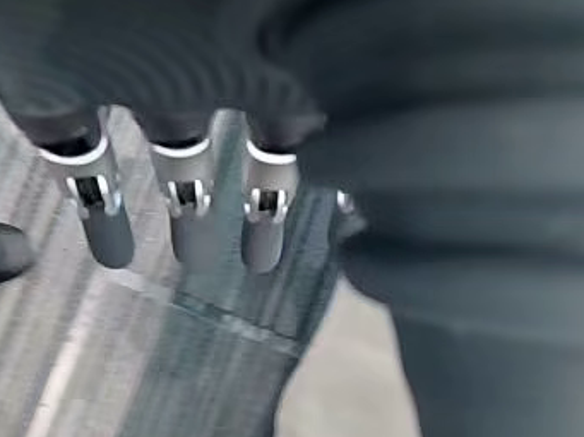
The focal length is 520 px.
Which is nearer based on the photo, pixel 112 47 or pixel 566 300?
pixel 566 300

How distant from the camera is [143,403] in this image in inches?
24.49

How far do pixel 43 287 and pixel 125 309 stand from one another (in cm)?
10.1

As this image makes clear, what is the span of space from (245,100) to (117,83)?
0.83 inches

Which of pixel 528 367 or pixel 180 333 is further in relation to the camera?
pixel 180 333

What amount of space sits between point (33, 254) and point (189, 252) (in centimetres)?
44.7

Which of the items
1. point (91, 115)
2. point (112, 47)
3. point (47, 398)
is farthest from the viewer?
point (47, 398)

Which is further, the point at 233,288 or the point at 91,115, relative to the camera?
the point at 233,288

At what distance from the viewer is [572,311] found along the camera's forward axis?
0.180 ft

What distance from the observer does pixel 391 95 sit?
59 mm

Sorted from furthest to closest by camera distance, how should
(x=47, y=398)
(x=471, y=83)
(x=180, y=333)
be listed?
(x=180, y=333)
(x=47, y=398)
(x=471, y=83)

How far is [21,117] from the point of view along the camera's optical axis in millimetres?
108

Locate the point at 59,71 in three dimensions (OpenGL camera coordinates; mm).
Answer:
(-37, 23, -84)

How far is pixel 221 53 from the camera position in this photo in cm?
7.4

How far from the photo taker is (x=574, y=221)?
5.5 centimetres

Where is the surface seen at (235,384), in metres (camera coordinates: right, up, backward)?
(-0.078, -0.231, -0.693)

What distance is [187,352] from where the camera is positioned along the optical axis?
0.658 metres

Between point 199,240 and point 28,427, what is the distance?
0.510 m

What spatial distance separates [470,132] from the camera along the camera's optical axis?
5.5 cm

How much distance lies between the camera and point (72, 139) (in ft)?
0.410

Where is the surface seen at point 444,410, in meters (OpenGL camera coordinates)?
(0.019, -0.024, -0.066)

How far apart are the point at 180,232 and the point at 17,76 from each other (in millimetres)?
102
